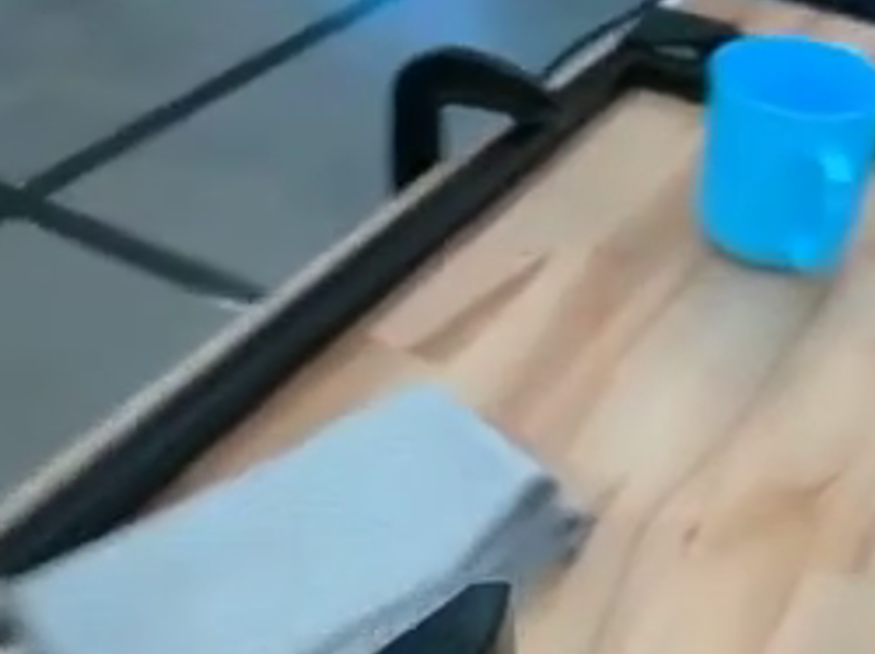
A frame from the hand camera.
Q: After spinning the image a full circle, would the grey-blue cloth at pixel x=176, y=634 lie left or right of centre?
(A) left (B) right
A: A
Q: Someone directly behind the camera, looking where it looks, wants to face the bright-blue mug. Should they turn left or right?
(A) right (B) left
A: A
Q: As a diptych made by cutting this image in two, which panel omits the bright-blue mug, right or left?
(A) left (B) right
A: A
